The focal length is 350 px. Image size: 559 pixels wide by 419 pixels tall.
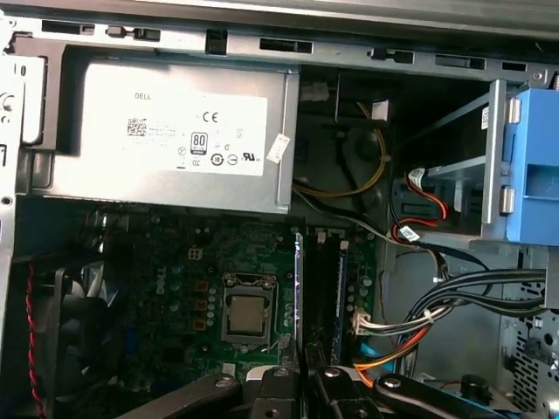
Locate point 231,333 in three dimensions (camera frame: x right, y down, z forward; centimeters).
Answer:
(-4.4, 11.2, 32.3)

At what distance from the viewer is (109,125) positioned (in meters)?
0.185

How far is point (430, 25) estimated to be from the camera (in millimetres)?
170

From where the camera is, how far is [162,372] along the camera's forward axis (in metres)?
0.326

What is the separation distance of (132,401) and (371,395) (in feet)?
0.879

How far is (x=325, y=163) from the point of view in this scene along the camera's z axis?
0.340 meters

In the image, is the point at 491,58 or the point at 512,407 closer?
the point at 491,58

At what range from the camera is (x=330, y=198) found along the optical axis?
0.335m

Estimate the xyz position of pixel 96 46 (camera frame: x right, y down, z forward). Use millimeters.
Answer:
(-94, -86, 176)

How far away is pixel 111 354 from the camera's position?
0.855ft

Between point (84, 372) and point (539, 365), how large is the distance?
37.7 cm

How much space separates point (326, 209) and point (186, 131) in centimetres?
17.3

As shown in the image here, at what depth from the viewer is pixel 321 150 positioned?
1.117 feet

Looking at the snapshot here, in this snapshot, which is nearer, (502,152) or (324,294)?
(502,152)

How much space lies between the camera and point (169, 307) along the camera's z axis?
0.319m

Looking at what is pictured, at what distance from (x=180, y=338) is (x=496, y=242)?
0.274 metres

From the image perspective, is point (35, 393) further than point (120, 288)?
No
